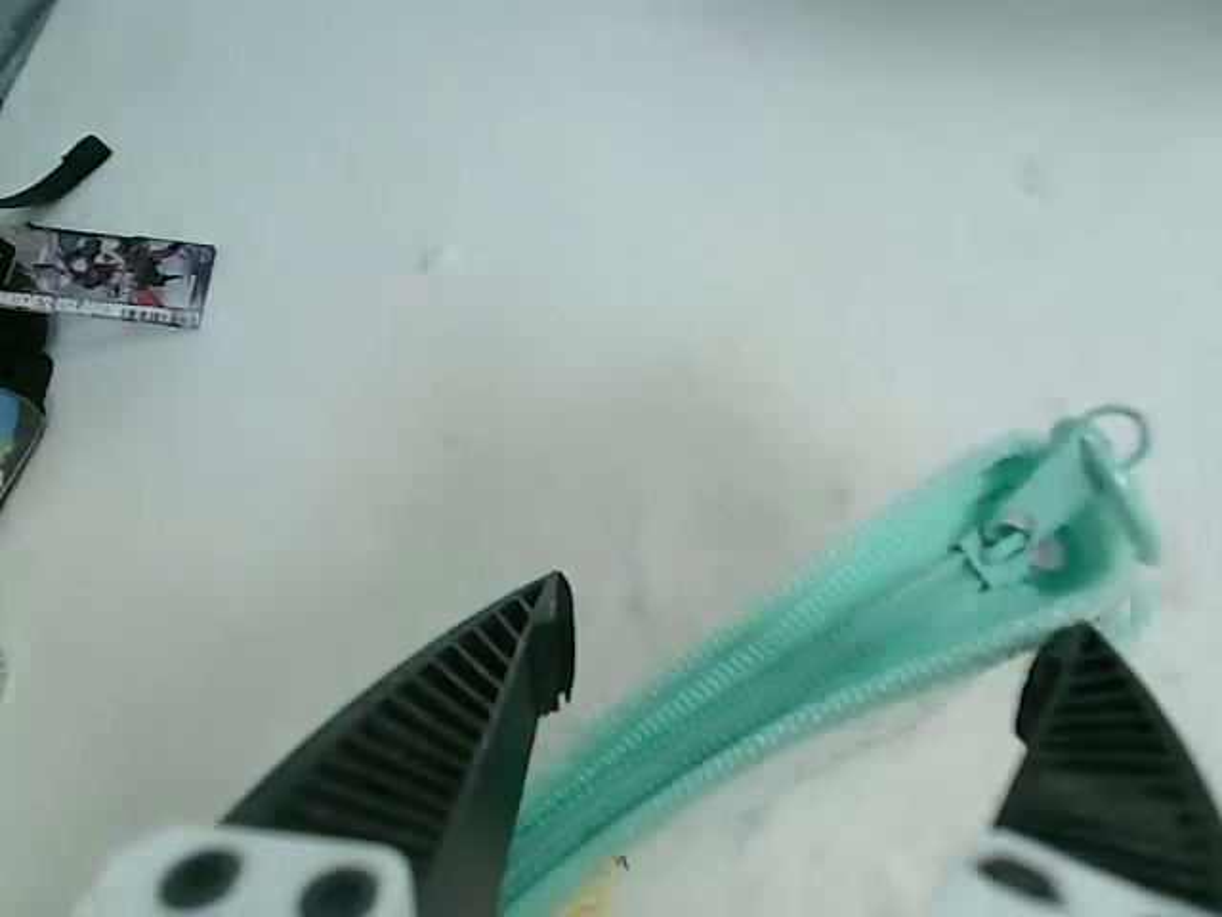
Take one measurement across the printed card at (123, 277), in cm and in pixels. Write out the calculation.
True size ≈ 10.2 cm
Edge pixels: (14, 265), (208, 287)
Size in the image = sqrt((208 - 14)^2 + (287 - 265)^2) = 195 px
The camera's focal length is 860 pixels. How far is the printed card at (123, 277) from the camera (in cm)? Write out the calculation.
Depth = focal length * true size / size in the image = 860 * 10.2 / 195 = 45.0 cm
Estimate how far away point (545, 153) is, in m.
0.44
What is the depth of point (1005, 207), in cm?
35.6
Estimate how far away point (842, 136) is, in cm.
38.9
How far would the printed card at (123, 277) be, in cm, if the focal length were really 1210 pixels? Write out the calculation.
Depth = focal length * true size / size in the image = 1210 * 10.2 / 195 = 63.3 cm
